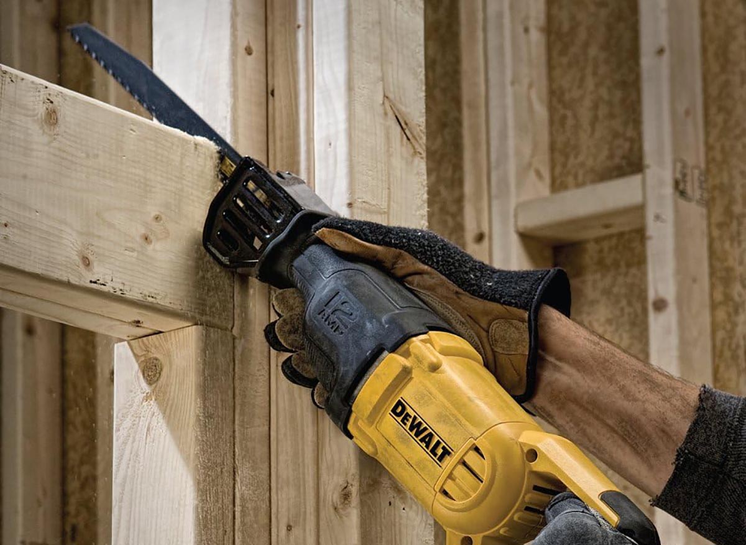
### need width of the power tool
~99 millimeters

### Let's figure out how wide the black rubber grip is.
~92 millimeters

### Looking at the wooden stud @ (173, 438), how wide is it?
~85 millimeters

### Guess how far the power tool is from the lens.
~1064 millimeters

